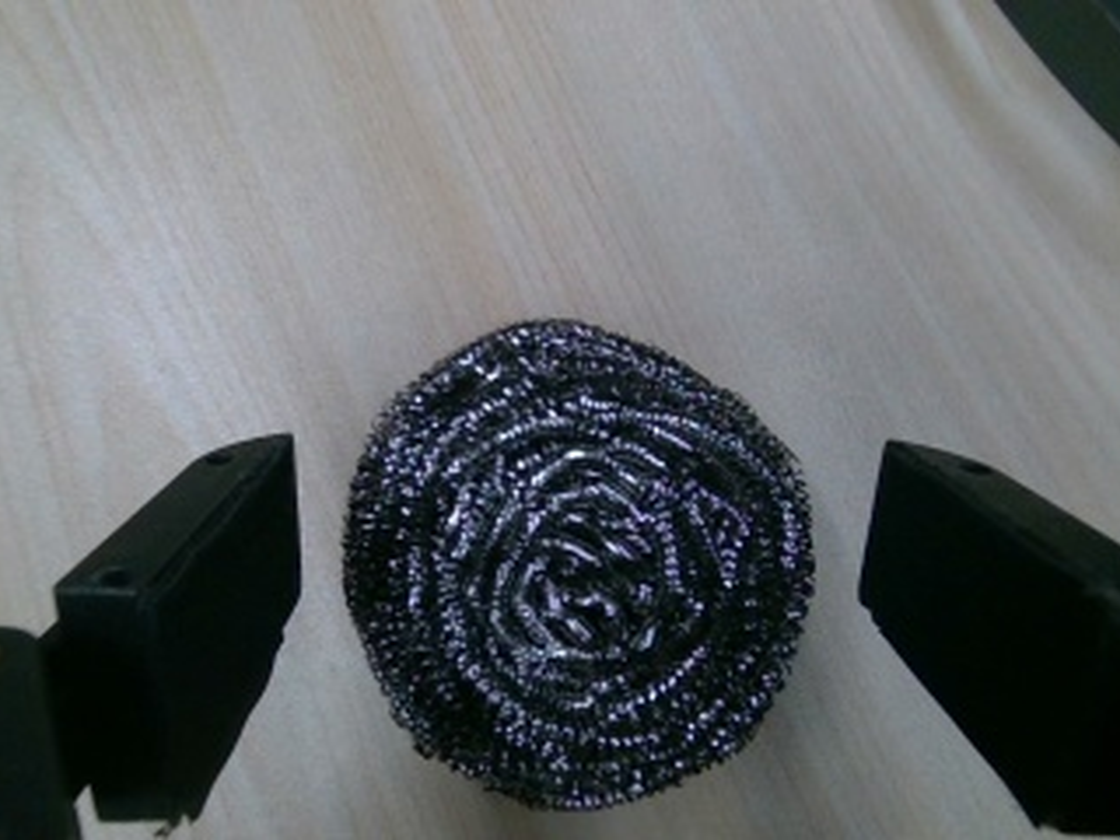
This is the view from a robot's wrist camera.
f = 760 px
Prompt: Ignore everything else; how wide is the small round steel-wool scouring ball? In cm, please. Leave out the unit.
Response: 5.7

